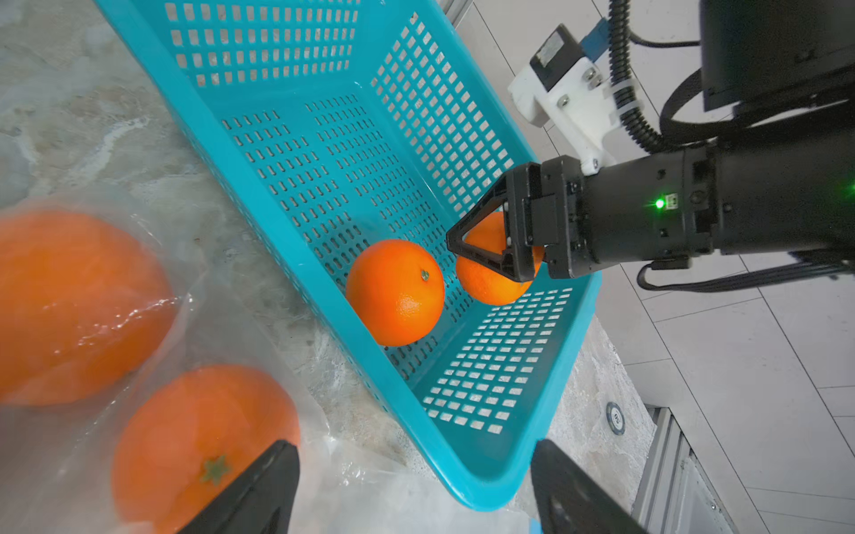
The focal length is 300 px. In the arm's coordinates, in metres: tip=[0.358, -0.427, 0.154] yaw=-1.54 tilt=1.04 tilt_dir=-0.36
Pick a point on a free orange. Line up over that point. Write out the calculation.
Free orange: pixel (396, 292)
Going straight down, the gripper lands at: (307, 439)
Gap right in the picture: about 0.030 m
Gap up in the picture: about 0.083 m
Picture right, in the arm's axes = (cos(yaw), sin(yaw)) = (cos(-1.54), sin(-1.54)) = (0.031, -1.000)
Picture up, in the arm's axes = (-sin(yaw), cos(yaw)) = (1.000, 0.031)
Move = gap right * picture right + gap up * picture up = 0.030 * (0.031, -1.000) + 0.083 * (1.000, 0.031) = (0.084, -0.027) m
Target = tip + move = (0.358, -0.427) + (0.084, -0.027) = (0.442, -0.454) m
Distance to move = sqrt(0.084^2 + (-0.027)^2) = 0.088 m
Lined up to begin with (within 0.02 m)? 0.088 >= 0.02, so no
